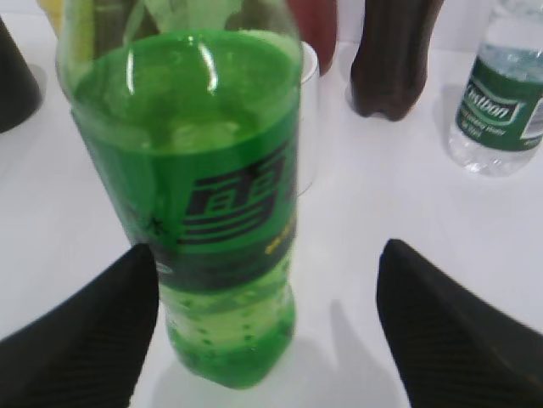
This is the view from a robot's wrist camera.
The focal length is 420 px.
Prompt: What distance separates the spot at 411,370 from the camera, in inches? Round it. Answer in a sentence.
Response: It's roughly 4 in from the lens.

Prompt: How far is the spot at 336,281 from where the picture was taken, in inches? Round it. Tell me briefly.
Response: Approximately 8 in.

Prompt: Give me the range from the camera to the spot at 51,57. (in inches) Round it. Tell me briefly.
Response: Estimated at 14 in.

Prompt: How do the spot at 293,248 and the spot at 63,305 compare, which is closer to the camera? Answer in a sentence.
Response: The nearer one is the spot at 63,305.

